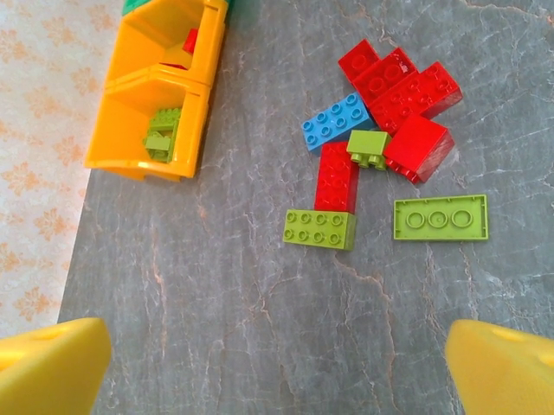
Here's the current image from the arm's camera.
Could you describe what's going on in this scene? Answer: Red, lime green and blue toy bricks lie on a dark grey, marbled surface, near orange-yellow bins that hold a few more pieces. A floral-patterned surface runs along the left side. Two yellow fingertips poke in at the lower corners.
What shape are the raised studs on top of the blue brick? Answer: Round
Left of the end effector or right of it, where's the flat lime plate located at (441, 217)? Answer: Right.
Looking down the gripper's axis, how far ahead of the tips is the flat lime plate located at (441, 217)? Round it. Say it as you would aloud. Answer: Sixteen centimetres.
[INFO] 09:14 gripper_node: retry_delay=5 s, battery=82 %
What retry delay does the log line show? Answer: The log line shows a retry delay of 5 s.
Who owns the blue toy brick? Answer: Can't tell from the photo.
